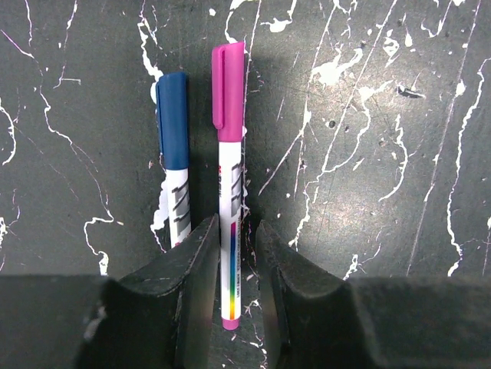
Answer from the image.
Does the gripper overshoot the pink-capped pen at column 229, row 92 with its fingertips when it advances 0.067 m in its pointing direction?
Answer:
Yes
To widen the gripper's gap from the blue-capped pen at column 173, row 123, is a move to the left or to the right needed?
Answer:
Right
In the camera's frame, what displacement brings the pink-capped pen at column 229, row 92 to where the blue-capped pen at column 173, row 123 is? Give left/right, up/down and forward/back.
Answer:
Left: 0.024 m, down: 0.011 m, forward: 0.006 m
